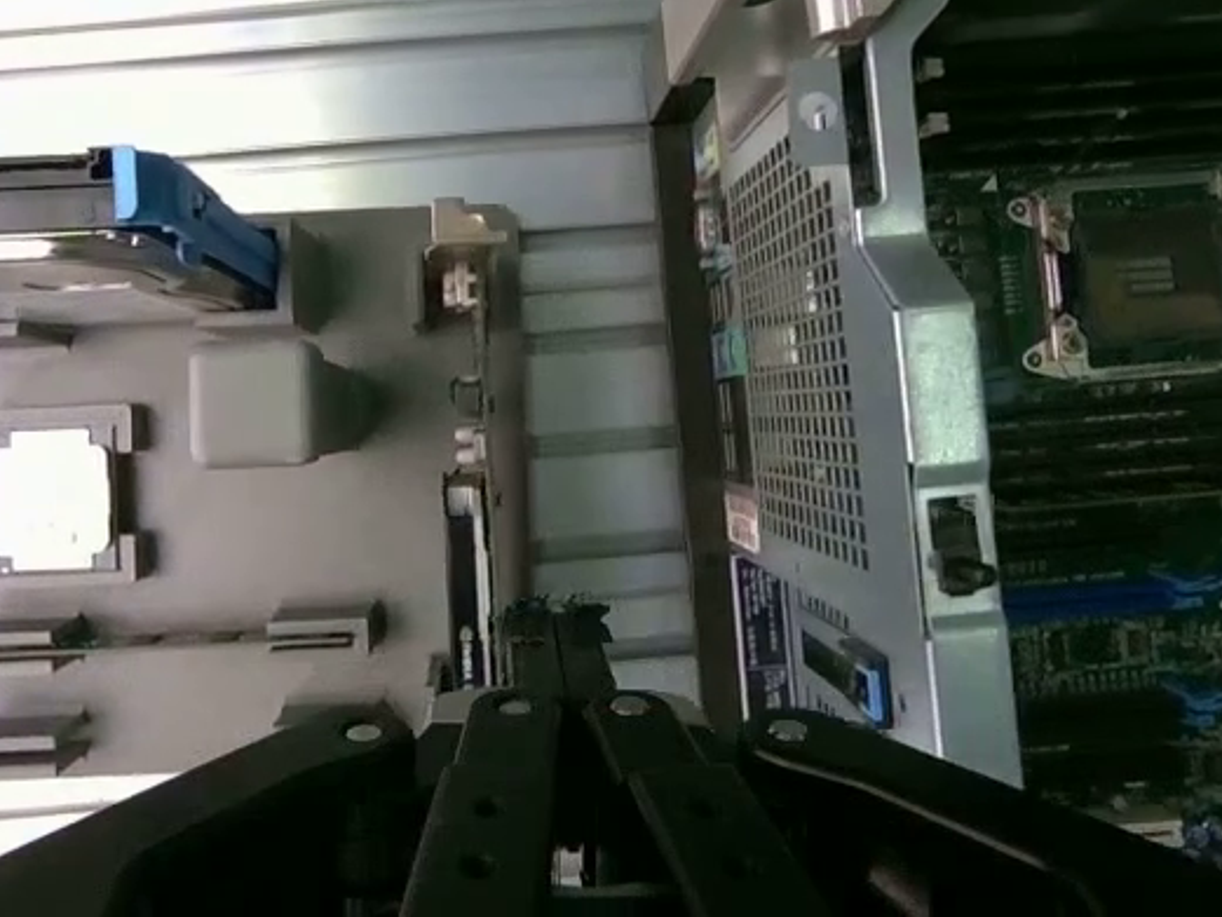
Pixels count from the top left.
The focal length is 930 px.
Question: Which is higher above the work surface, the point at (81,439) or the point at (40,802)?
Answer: the point at (81,439)

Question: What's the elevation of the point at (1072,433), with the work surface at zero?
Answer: roughly 0.017 meters

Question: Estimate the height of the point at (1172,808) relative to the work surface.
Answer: roughly 0.015 meters

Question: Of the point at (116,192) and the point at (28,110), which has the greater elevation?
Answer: the point at (116,192)

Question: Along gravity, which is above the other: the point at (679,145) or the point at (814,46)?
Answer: the point at (814,46)

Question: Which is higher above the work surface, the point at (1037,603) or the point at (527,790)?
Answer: the point at (527,790)

